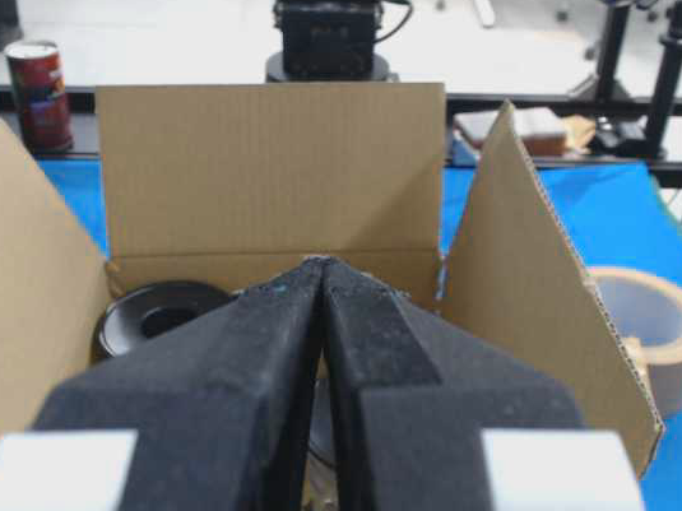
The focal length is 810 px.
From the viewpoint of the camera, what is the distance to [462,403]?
0.076 metres

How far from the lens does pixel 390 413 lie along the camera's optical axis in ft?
0.245

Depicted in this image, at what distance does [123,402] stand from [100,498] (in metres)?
0.012

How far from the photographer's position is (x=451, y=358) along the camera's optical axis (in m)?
0.090

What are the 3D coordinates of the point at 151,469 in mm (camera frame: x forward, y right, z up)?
(67, -16, -18)

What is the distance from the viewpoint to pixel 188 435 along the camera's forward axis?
71 mm

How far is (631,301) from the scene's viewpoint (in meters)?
0.484

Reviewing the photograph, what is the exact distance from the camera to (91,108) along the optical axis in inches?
32.09

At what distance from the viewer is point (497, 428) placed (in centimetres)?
7.3

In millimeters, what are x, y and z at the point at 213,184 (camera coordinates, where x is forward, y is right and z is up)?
(458, -72, 40)

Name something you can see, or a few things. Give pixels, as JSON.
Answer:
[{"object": "red can", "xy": [41, 92]}, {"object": "box", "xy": [265, 168]}]

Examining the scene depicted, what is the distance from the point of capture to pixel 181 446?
70 mm

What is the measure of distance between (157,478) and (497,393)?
0.106 feet

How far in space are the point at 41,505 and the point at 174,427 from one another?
0.013m

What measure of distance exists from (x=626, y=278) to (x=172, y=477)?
453mm

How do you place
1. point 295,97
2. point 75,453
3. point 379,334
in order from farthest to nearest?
1. point 295,97
2. point 379,334
3. point 75,453

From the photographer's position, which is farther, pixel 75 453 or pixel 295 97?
pixel 295 97

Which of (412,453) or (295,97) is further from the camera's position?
(295,97)
